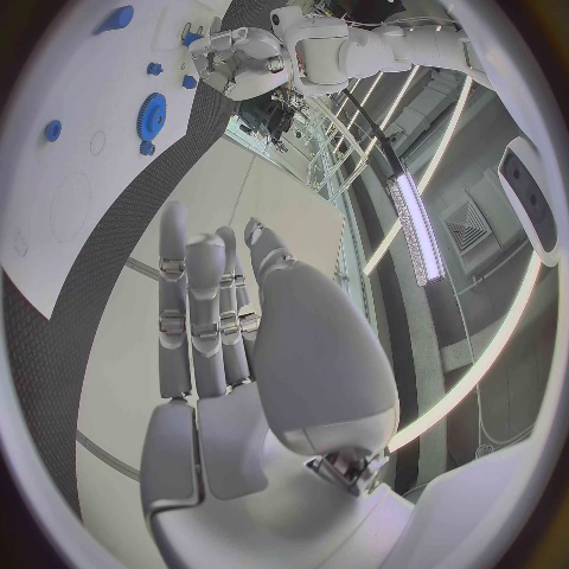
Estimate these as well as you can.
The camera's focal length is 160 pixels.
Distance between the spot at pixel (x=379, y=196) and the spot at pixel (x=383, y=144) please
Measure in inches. 93 inches
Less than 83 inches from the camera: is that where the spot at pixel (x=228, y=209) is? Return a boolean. True
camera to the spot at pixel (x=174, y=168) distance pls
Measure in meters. 0.32 meters
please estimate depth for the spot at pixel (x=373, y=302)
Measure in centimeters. 194 centimeters
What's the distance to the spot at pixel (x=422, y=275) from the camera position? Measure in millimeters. 422 millimeters
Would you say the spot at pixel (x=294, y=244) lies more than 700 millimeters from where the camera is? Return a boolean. True
